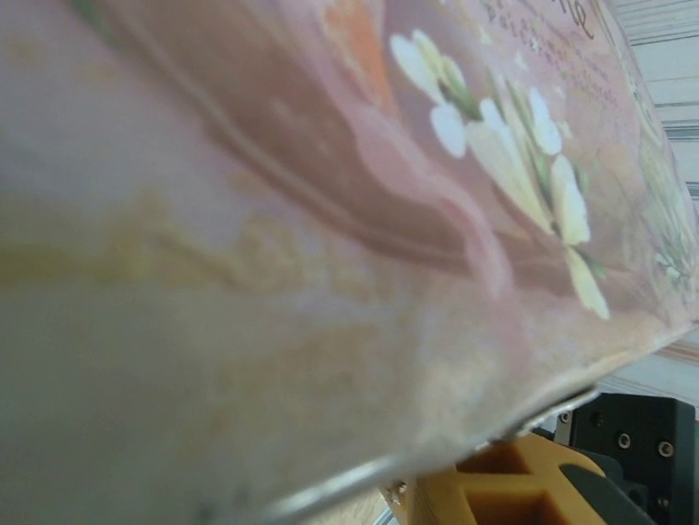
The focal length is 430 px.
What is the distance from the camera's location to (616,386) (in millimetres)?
666

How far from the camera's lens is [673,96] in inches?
20.24

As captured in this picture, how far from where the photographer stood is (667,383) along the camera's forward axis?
61.5cm

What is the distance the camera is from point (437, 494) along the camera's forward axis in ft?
0.19

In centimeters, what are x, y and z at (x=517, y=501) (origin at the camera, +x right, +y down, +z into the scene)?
(2.2, 3.1, 5.5)

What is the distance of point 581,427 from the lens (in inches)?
6.69

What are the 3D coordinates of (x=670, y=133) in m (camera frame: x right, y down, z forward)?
(0.406, -0.157, 0.526)

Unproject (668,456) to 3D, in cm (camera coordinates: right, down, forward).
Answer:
(10.5, 6.3, 13.6)

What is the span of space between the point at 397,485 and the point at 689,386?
740 millimetres

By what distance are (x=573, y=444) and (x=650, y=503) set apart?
0.118ft

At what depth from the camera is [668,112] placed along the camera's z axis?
52.1 centimetres

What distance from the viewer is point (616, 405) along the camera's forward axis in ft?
0.52

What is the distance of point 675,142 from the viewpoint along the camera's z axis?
1.724 ft

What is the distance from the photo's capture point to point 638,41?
520 mm
